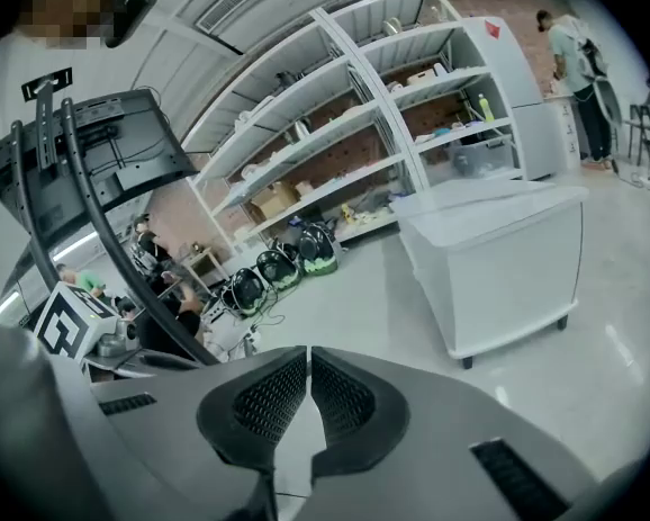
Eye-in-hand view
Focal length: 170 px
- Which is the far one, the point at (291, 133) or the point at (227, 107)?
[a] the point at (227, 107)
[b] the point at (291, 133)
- b
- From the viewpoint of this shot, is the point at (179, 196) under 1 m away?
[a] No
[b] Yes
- a
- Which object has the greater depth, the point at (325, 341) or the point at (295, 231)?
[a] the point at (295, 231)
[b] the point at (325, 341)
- a
